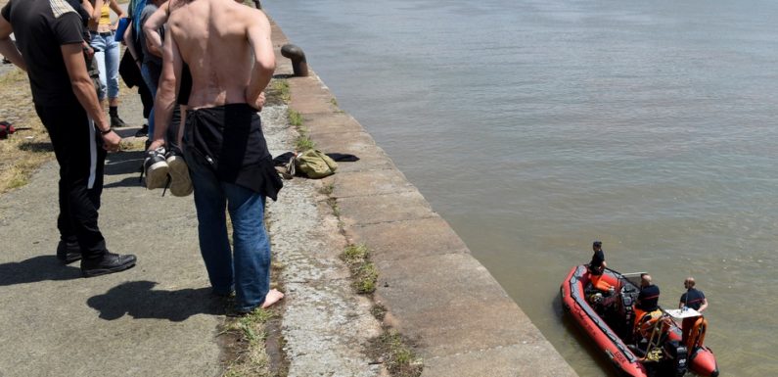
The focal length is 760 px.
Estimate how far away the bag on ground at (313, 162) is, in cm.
676.2
